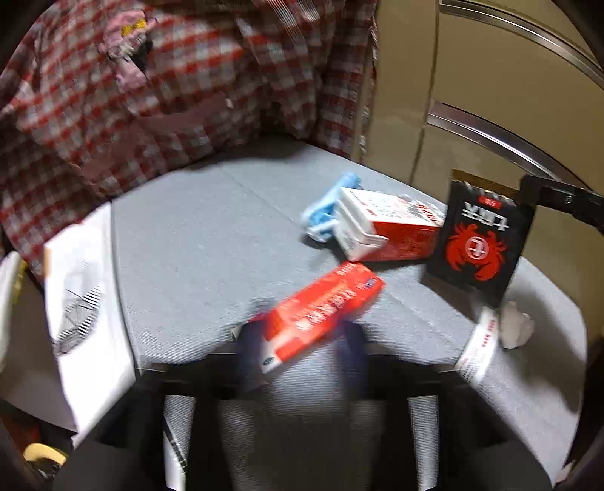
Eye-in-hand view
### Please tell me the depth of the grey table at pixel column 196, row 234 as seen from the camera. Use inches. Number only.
9.2

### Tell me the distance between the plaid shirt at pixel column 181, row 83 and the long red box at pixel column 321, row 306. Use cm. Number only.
33.8

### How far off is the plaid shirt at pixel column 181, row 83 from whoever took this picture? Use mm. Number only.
237

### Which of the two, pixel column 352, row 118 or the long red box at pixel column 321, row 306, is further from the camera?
pixel column 352, row 118

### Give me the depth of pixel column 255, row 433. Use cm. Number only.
10.3

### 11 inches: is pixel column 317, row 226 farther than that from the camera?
No.

